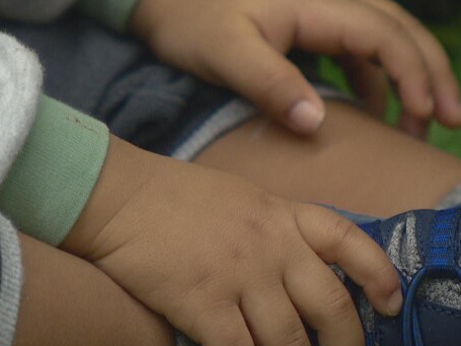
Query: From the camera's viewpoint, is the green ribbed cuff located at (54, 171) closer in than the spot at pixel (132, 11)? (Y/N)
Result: Y.
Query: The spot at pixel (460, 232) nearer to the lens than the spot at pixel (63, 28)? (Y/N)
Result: Y.
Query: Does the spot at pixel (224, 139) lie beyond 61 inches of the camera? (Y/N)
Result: N.
